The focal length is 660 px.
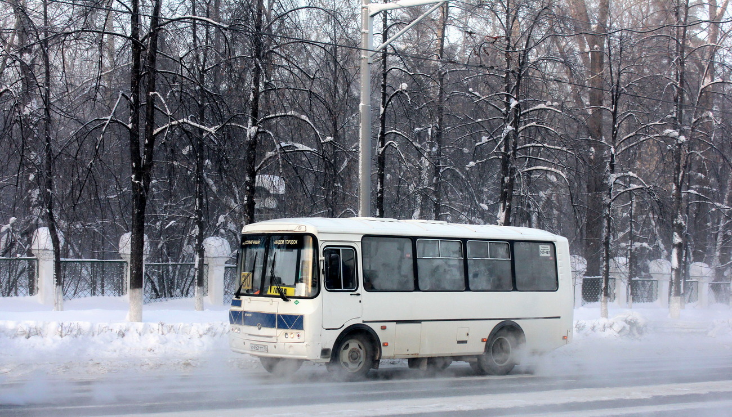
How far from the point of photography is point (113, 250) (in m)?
27.8

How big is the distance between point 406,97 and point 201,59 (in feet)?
18.9

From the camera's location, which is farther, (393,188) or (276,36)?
(393,188)

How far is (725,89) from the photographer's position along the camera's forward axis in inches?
1135

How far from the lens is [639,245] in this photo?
34219mm

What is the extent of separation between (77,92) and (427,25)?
10.8 meters

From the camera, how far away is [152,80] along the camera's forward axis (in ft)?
49.5

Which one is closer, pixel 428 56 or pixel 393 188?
pixel 428 56

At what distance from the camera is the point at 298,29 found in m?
15.8

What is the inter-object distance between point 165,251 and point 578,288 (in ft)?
53.3

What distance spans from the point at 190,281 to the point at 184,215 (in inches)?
90.7

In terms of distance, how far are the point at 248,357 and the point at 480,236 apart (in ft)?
17.4

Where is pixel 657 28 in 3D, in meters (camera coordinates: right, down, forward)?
(7.94, -4.91, 18.06)

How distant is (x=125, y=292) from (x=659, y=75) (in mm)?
18935

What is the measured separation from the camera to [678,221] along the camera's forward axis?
24047 millimetres

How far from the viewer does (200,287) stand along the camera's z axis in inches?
785

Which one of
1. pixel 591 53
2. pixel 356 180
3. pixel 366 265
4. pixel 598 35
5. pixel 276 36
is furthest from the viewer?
pixel 591 53

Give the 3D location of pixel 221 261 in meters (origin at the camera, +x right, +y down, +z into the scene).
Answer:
(-4.65, 1.70, 21.25)

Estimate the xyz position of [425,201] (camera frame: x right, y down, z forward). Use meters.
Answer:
(1.90, -0.22, 21.23)

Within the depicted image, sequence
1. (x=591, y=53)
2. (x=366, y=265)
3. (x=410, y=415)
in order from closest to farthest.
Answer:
(x=410, y=415) → (x=366, y=265) → (x=591, y=53)

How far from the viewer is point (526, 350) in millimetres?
13719

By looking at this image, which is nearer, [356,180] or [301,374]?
[301,374]

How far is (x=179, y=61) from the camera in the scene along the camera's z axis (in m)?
14.2
